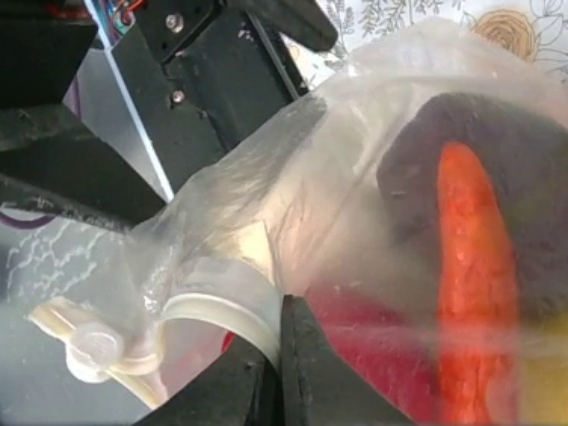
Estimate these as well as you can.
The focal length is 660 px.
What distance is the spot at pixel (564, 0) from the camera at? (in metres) 0.339 m
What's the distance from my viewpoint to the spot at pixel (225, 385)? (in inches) 3.6 in
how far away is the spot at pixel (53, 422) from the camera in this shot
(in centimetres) 59.5 cm
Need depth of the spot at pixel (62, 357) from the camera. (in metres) 0.586 m
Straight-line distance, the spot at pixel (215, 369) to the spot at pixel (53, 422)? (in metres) 0.566 m
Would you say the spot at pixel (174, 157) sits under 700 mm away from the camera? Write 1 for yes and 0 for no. 1
